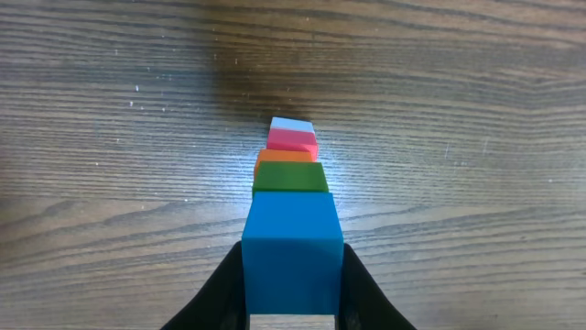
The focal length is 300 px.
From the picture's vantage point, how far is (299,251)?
7.7cm

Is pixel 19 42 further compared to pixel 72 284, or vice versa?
pixel 72 284

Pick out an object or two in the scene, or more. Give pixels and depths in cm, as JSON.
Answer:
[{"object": "blue cube", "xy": [293, 240], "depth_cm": 7.6}]

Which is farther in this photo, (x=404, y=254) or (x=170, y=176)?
(x=404, y=254)

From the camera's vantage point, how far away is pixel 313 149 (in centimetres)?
15.5

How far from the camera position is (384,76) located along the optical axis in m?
0.188

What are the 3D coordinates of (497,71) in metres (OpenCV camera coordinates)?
(0.130, -0.061, 0.188)

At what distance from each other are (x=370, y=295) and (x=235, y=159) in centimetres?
15.4

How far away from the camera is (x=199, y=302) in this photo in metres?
0.063

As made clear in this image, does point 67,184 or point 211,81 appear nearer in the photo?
point 211,81

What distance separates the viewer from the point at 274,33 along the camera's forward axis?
0.588 ft

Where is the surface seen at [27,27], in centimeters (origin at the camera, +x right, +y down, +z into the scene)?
(-15.7, -8.4, 17.7)

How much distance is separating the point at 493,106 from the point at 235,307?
0.206 meters

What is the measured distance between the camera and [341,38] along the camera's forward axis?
7.11 inches

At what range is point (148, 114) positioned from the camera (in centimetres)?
19.5

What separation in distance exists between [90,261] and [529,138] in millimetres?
336

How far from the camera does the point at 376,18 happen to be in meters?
0.177

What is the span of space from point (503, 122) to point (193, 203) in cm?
22.1
